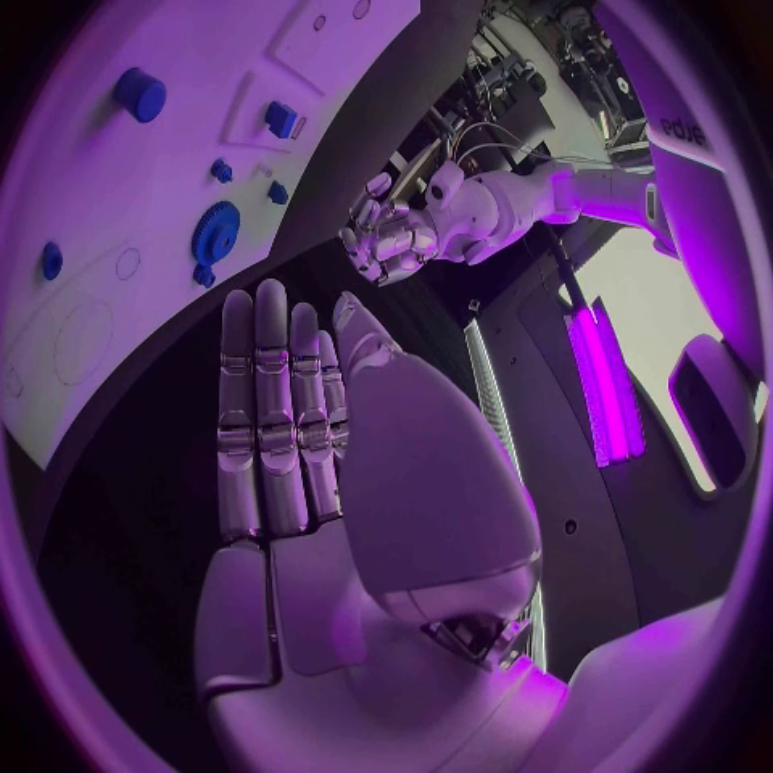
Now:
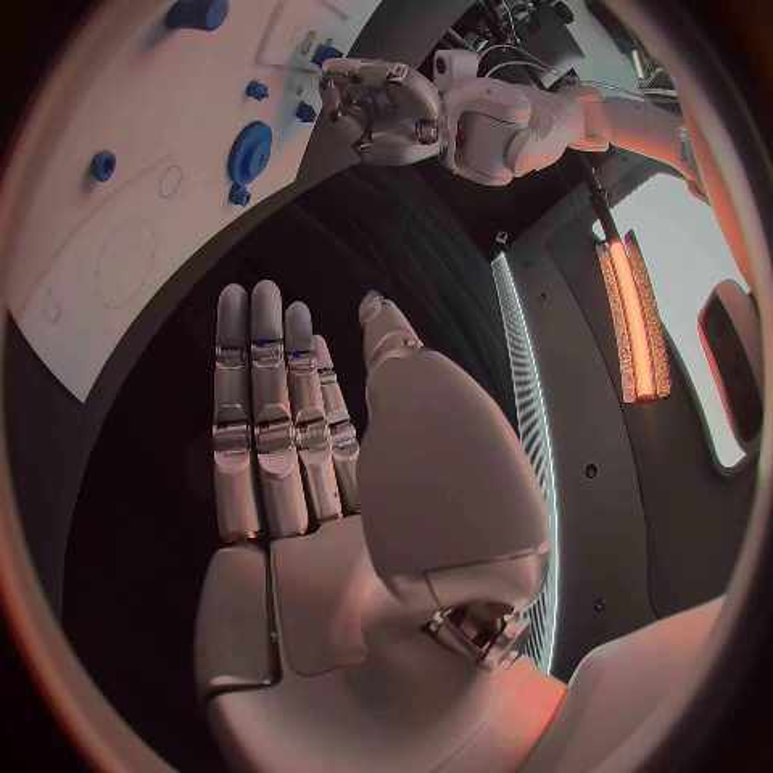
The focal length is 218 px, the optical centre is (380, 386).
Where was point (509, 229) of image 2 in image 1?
[481, 297]
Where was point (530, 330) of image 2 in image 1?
[503, 394]
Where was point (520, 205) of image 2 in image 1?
[492, 273]
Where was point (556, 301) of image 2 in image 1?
[527, 365]
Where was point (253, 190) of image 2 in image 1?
[218, 271]
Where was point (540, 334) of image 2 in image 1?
[512, 397]
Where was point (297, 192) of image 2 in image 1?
[267, 268]
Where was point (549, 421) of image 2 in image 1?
[526, 481]
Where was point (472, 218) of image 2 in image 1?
[446, 287]
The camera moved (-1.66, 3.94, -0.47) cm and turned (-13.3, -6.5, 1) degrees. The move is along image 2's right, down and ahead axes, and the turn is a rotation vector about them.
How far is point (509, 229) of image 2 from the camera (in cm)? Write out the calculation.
In image 1: (481, 297)
Lens distortion: too large to triangulate
Estimated depth ≈ 231.8 cm
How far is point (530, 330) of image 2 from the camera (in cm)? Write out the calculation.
In image 1: (503, 394)
Lens distortion: too large to triangulate
Estimated depth ≈ 177.5 cm
